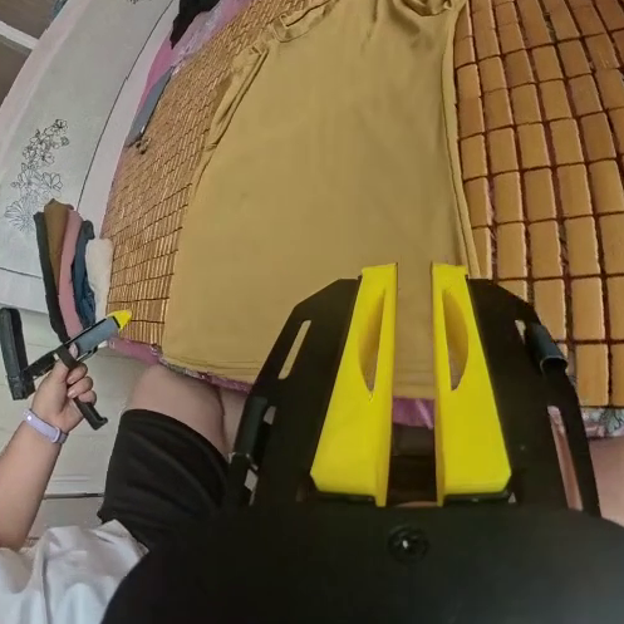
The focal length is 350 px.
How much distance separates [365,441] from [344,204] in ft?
0.799

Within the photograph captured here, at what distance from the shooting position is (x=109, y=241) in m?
0.828

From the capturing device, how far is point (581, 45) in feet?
0.484

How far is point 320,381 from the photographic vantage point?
8.2cm

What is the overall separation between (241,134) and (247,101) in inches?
2.68

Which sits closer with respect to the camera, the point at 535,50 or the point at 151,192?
the point at 535,50

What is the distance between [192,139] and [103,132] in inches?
27.93

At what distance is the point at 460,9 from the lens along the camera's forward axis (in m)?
0.223

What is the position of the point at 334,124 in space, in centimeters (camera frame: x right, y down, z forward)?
(1.5, -17.8, 31.1)

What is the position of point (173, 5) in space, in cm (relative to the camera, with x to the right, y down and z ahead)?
(-66.2, -118.0, 107.8)

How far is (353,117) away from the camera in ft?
0.967

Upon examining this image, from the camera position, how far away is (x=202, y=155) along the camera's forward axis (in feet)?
1.628

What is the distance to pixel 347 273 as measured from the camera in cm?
27.1

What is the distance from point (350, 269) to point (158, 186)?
566mm

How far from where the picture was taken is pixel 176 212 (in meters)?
0.548

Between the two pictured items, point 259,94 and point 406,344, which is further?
point 259,94

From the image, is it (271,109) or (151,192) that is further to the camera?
(151,192)

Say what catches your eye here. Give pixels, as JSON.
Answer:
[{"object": "wardrobe doors", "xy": [75, 92]}]
